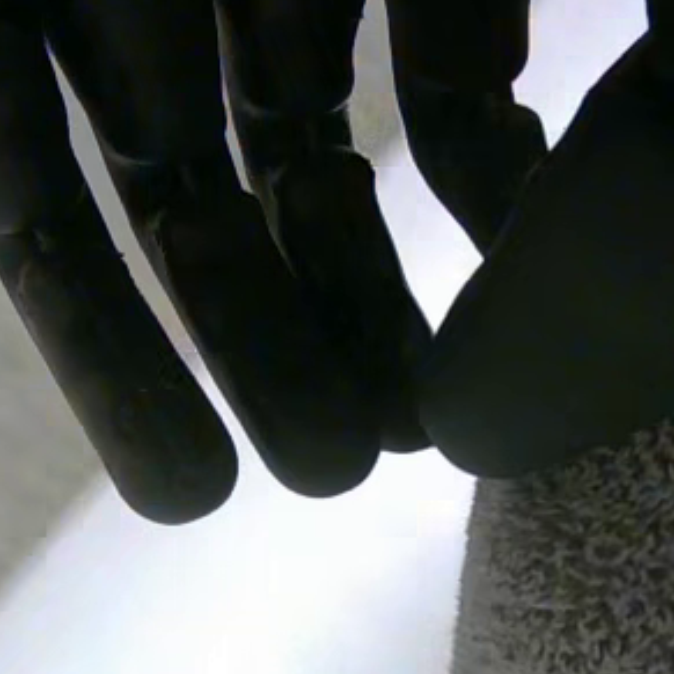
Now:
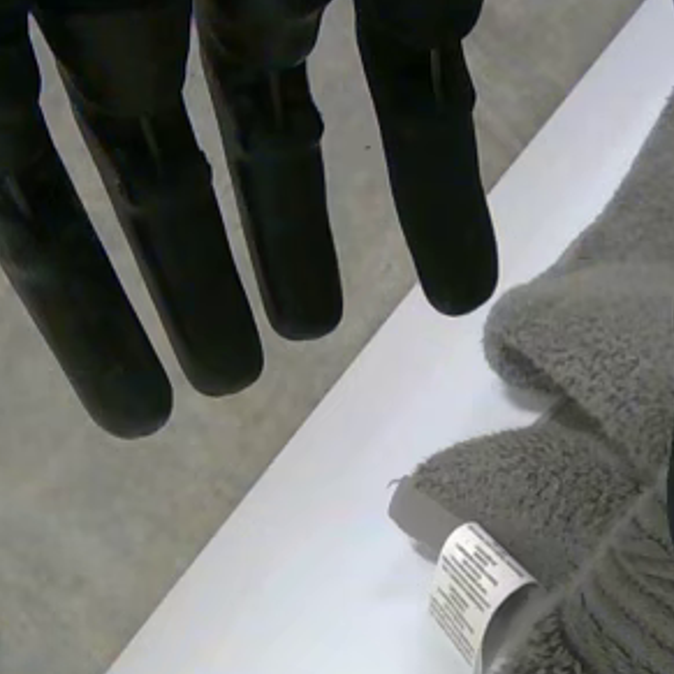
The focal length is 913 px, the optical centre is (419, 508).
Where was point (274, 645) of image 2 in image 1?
out of view
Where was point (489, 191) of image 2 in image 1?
hidden
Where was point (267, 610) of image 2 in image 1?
out of view
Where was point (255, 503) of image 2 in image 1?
[20, 596]
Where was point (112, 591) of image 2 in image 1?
out of view
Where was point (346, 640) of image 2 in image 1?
out of view
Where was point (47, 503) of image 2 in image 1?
out of view
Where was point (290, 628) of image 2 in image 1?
out of view
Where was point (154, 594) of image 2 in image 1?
out of view
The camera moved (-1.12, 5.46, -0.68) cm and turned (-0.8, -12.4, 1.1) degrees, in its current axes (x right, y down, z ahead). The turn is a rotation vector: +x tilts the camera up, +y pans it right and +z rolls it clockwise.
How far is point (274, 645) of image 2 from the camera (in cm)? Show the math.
Match in image 1: out of view, so can't triangulate
Depth ≈ 45.2 cm
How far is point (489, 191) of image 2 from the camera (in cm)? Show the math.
Match in image 1: hidden, so can't triangulate
Depth ≈ 67.2 cm
